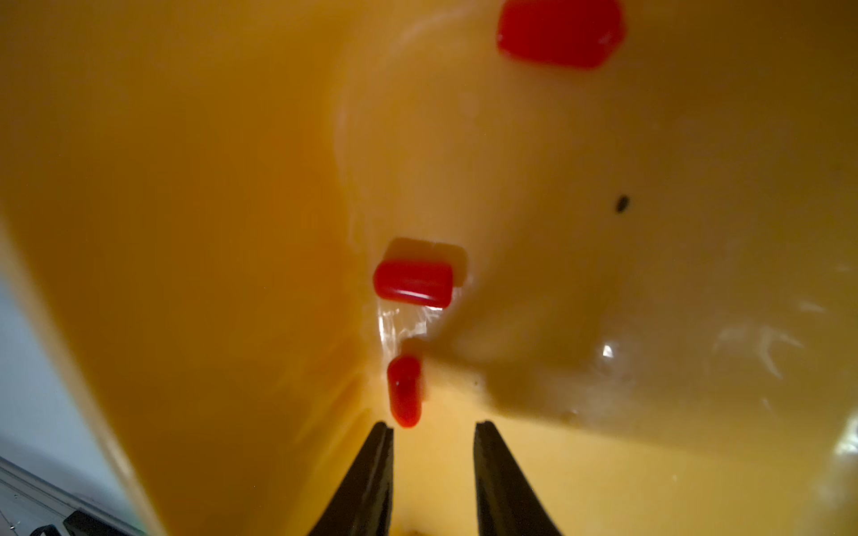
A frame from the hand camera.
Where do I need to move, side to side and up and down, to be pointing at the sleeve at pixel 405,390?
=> 0.8 centimetres left, 0.6 centimetres up.
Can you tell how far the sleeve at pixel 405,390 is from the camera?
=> 10.3 centimetres.
